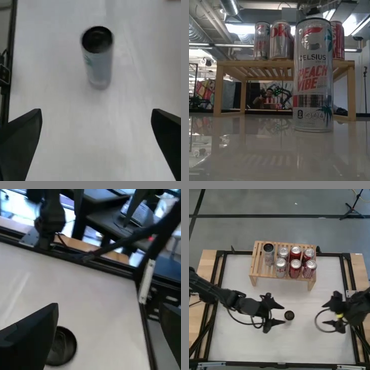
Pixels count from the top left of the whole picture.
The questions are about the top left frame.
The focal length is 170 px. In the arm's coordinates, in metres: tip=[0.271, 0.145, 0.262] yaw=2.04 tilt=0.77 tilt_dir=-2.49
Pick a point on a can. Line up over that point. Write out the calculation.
Can: pixel (97, 55)
Where the gripper would land: (109, 146)
Error right in the image ≈ -0.007 m
Error up in the image ≈ 0.132 m
Image right, in the arm's axes = (cos(yaw), sin(yaw)) = (cos(2.04), sin(2.04)) = (-0.452, 0.892)
Image up, in the arm's axes = (-sin(yaw), cos(yaw)) = (-0.892, -0.452)
Move = error right × image right + error up × image up = -0.007 × (-0.452, 0.892) + 0.132 × (-0.892, -0.452) = (-0.115, -0.066) m
Target = tip + move = (0.271, 0.145) + (-0.115, -0.066) = (0.156, 0.079) m
Length of the move = √((-0.115)² + (-0.066)²) = 0.133 m
Already lined up (within 0.02 m)? 0.133 ≥ 0.02, so no
